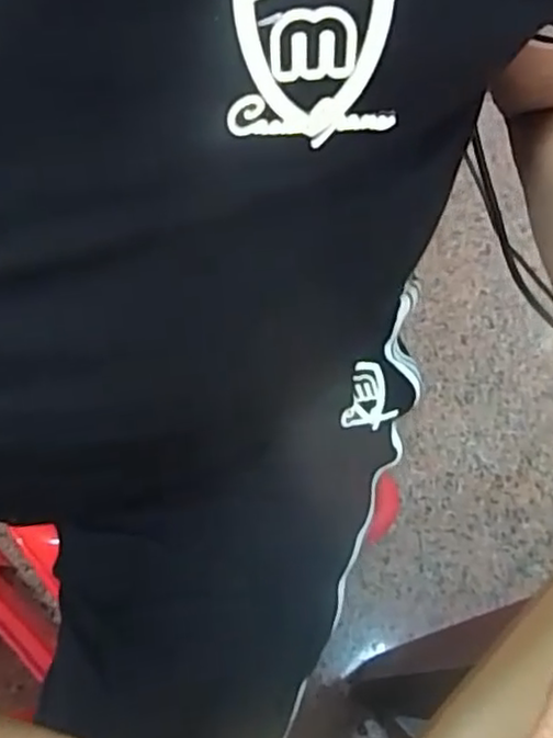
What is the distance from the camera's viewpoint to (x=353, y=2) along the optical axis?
6.10 inches

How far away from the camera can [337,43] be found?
159 millimetres

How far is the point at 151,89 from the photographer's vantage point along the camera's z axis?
0.161 metres

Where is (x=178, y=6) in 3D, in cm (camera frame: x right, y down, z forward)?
(-2.0, -7.4, 15.1)

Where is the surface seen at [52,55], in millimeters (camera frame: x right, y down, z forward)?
(-46, -65, 153)

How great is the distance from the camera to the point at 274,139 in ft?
0.564

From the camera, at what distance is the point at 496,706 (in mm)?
273

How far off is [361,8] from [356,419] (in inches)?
9.76

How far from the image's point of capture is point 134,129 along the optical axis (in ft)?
0.542

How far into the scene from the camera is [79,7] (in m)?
0.148

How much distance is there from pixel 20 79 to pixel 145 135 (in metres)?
0.028

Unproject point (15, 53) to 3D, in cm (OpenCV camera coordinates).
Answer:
(-5.3, -6.4, 15.1)

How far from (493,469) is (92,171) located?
96.6 cm

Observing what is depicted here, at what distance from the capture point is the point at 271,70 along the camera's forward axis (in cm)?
16.2

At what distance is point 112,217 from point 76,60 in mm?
36

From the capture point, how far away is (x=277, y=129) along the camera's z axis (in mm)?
170
